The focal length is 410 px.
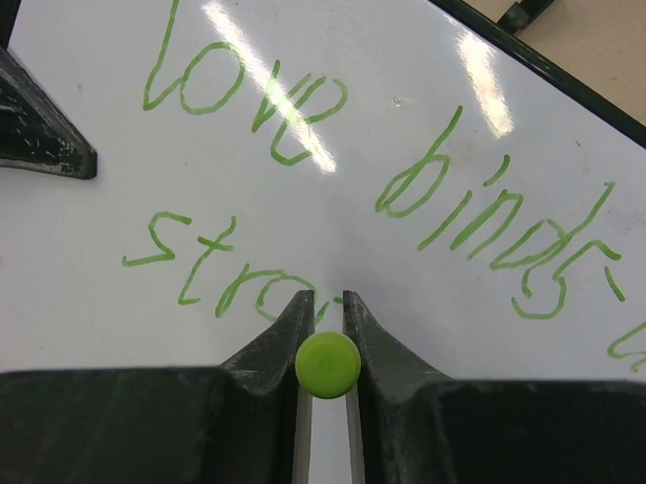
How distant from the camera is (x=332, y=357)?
0.284ft

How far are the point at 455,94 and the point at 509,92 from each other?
0.02 meters

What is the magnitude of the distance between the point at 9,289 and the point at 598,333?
273 mm

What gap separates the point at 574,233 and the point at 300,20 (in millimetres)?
134

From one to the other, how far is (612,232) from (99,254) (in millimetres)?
221

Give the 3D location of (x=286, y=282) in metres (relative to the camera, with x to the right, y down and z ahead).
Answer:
(-0.016, 0.018, 0.183)

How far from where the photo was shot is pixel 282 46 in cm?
15.8

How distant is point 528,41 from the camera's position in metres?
0.28

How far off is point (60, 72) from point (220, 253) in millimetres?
99

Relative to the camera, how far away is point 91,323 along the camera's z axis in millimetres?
202

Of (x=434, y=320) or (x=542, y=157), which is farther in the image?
(x=434, y=320)

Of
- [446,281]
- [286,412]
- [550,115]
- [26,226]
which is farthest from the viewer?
[26,226]

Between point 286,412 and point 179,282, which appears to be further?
point 179,282

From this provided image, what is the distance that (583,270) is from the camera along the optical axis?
0.16m

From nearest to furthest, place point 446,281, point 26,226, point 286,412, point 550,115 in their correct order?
point 286,412
point 550,115
point 446,281
point 26,226

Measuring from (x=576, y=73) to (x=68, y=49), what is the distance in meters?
0.29

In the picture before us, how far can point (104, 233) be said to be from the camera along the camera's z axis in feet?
0.62

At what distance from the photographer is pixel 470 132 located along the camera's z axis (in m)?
0.16

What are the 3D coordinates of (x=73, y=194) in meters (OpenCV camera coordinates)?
(-0.112, -0.021, 0.187)

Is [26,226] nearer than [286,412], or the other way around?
[286,412]

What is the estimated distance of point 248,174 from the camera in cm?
17.3

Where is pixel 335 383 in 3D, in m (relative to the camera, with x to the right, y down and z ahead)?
(0.002, 0.029, 0.084)

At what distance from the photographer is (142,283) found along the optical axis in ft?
0.64
